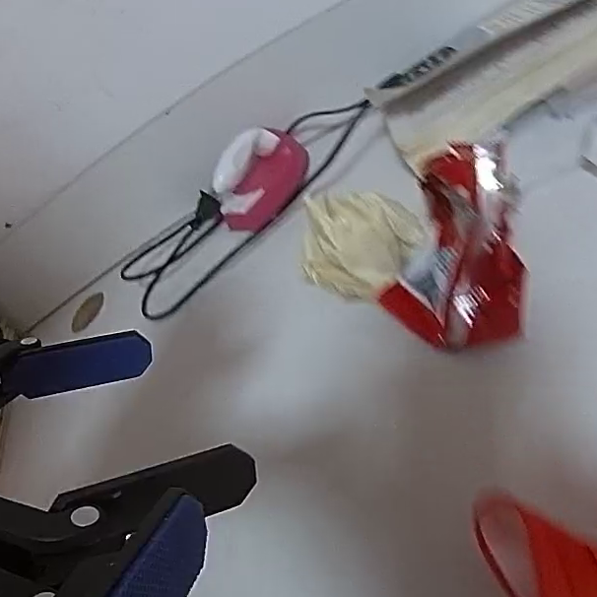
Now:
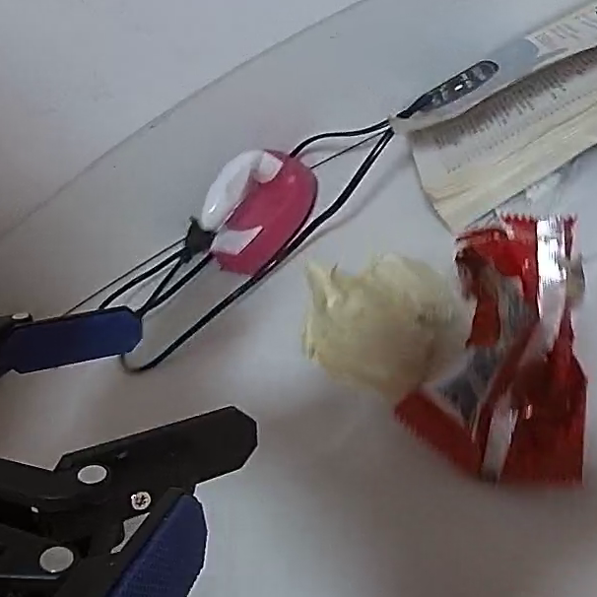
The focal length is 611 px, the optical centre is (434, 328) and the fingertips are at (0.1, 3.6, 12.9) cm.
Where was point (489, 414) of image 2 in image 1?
[450, 302]
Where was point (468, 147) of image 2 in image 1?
[430, 112]
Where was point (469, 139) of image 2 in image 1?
[431, 106]
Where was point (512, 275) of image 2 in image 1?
[459, 186]
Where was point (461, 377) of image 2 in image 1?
[427, 272]
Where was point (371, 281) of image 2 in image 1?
[356, 205]
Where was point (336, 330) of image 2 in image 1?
[329, 244]
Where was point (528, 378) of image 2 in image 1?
[478, 267]
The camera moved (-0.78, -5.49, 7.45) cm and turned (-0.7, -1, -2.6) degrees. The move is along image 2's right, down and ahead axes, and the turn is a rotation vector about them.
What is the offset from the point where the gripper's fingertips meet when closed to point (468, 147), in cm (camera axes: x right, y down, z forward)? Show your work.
In image 1: (430, 112)
Lens distortion: too large to triangulate
Depth ≈ 33.9 cm
Right of the camera ≈ 2.0 cm
Down from the camera ≈ -10.4 cm
Offset = (right, down, depth) - fingertips = (2.0, -10.4, 33.9) - (0.1, 3.6, 12.9) = (1.9, -14.0, 21.0) cm
Would the fingertips close on that exact spot? no
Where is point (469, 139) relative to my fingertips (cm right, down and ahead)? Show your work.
In image 1: (431, 106)
Lens distortion: too large to triangulate
Depth ≈ 34.3 cm
Right of the camera ≈ 2.0 cm
Down from the camera ≈ -11.0 cm
Offset = (right, down, depth) - fingertips = (2.0, -11.0, 34.3) - (0.1, 3.6, 12.9) = (1.9, -14.6, 21.4) cm
Would the fingertips close on that exact spot? no
